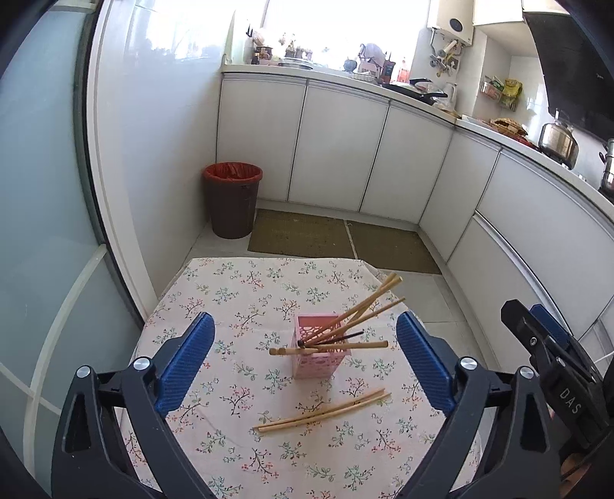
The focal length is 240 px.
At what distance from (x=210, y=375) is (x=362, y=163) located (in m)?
1.115

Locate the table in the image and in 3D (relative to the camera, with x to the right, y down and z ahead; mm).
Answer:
(215, 292), at (-199, 88, 482)

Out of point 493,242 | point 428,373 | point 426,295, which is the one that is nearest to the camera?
point 428,373

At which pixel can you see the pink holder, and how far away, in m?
[314, 366], 0.339 m

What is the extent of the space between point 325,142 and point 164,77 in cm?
79.3

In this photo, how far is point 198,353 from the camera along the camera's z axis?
0.094 meters

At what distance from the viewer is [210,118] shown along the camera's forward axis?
2.858 ft

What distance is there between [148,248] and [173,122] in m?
0.399

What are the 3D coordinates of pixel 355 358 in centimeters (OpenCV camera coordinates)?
(9.2, 20.4, 41.4)

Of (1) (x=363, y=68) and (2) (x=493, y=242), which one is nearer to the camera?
(2) (x=493, y=242)

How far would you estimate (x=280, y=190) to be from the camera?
121.3 cm

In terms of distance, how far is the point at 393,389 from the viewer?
0.367 metres

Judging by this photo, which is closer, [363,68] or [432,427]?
[432,427]

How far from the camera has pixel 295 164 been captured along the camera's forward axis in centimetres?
112.0

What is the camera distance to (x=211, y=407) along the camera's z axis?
293mm

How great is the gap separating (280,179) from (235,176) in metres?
0.238

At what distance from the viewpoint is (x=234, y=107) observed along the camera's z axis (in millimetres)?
922

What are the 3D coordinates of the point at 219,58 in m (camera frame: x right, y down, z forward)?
(-0.380, -0.837, 0.715)

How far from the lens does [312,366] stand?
338 millimetres
